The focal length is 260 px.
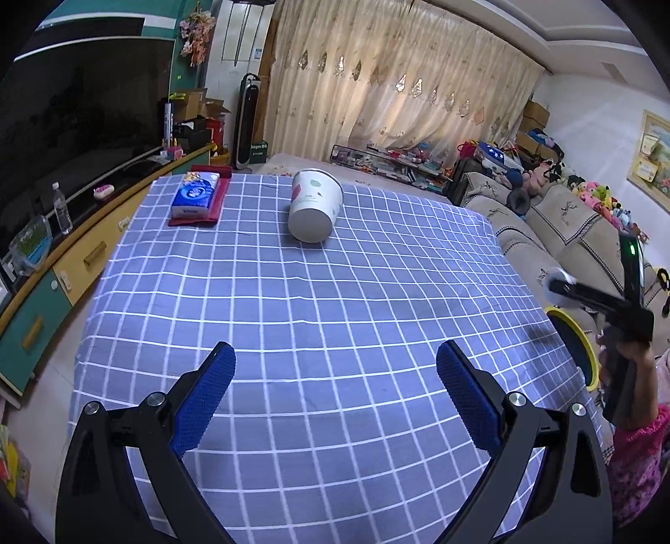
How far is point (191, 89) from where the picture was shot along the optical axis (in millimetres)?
1428

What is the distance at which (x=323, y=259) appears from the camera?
0.29 meters

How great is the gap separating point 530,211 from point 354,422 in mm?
2446

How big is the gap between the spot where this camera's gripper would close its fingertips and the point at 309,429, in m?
0.08

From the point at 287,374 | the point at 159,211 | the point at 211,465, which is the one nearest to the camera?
the point at 211,465

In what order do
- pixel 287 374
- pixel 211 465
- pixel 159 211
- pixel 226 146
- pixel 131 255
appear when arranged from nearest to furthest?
pixel 211 465 → pixel 287 374 → pixel 131 255 → pixel 159 211 → pixel 226 146

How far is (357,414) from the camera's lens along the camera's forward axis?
0.17 metres

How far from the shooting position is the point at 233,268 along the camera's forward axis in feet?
0.83

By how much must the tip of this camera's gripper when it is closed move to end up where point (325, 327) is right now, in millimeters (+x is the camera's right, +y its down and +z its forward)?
(-6, 11, 94)

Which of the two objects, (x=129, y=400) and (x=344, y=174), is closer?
(x=129, y=400)

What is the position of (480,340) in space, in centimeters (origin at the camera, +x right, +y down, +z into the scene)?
(17.0, 7.3, 25.4)

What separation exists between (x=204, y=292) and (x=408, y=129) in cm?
286.3

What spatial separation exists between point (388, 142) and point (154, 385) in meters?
2.91

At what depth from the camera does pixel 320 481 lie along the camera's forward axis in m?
0.13

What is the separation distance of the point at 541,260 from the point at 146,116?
259.8 centimetres

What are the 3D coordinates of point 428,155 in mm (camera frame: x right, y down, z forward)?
(1059, -1338, 2501)

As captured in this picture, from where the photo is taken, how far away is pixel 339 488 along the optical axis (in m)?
0.12

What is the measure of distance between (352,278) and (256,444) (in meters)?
0.19

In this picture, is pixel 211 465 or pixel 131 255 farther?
pixel 131 255

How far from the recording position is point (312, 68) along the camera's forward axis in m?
1.99

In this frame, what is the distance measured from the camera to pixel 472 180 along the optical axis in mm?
1956

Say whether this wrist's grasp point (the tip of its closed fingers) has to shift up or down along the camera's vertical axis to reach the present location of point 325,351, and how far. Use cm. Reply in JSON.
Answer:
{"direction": "down", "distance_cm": 2.7}

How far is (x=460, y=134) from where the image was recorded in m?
2.30

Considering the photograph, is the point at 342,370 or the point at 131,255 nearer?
the point at 342,370

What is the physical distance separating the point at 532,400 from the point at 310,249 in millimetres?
320

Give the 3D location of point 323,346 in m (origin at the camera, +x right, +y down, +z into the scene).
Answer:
(-0.008, 0.059, 0.209)

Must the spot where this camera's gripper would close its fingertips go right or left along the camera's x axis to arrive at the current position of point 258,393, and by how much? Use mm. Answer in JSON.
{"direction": "left", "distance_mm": 53}
